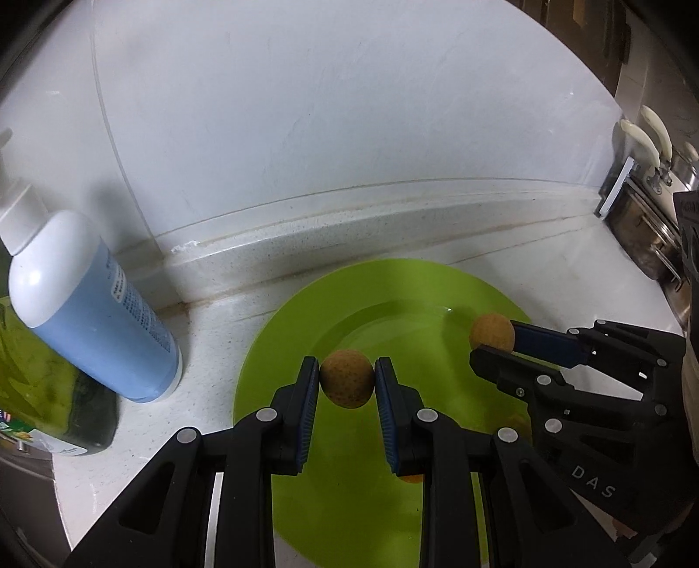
So how far away from us is the spot at pixel (164,391) in this picture? I need it in millimeters. A rough figure will do. Answer in JSON.
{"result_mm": 136}
Looking at this photo, what's the depth of the spot at pixel (183,380)? I need it in millimeters. A rough figure will do. Answer in JSON.
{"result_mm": 158}
Which is the more distant of the spot at pixel (226,152) and the spot at pixel (284,171)? Answer in JSON.
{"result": "spot at pixel (284,171)"}
Can you tell how far the spot at pixel (322,91) is from the camera? I need it in millimeters. A rough figure will do. Answer in JSON.
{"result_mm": 125}
